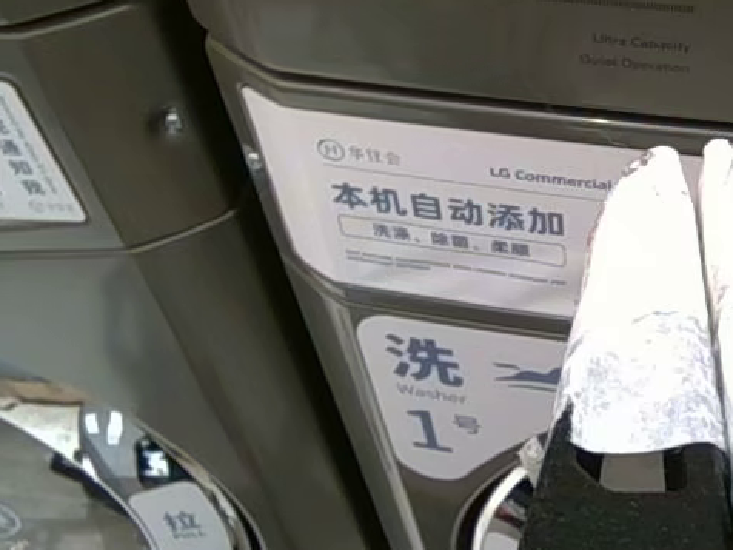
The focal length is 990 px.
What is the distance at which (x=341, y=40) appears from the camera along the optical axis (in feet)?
1.186

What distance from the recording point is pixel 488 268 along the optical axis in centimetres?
43.1

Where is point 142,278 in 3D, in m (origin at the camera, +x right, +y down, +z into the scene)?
(-0.108, 0.000, 0.550)

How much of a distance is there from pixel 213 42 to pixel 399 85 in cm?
8.6

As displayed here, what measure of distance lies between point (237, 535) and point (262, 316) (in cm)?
23.3

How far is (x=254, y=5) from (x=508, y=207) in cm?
12.0

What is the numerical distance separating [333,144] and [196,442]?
12.54 inches

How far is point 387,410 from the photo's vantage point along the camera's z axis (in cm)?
55.2

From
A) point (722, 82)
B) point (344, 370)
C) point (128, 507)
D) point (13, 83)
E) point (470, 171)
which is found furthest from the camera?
point (128, 507)

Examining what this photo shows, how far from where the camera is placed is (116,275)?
0.552 metres

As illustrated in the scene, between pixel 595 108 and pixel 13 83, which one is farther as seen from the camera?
pixel 13 83

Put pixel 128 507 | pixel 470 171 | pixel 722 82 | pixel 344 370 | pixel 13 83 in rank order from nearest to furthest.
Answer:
pixel 722 82 → pixel 470 171 → pixel 13 83 → pixel 344 370 → pixel 128 507

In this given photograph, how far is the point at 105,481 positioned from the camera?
726 millimetres

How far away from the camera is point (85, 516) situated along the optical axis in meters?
0.791

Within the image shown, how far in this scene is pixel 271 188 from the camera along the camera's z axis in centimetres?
46.1

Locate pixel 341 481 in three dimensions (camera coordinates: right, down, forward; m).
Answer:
(-0.014, 0.144, 0.741)

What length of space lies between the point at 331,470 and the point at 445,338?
0.272 metres

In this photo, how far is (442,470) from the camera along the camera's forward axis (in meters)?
0.581

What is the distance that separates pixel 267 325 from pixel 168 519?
213 millimetres

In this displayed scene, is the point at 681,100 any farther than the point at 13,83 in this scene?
No

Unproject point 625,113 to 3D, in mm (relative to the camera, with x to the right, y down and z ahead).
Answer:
(90, -57, 341)

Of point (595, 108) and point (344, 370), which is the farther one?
point (344, 370)

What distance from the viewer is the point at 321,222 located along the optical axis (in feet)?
1.471
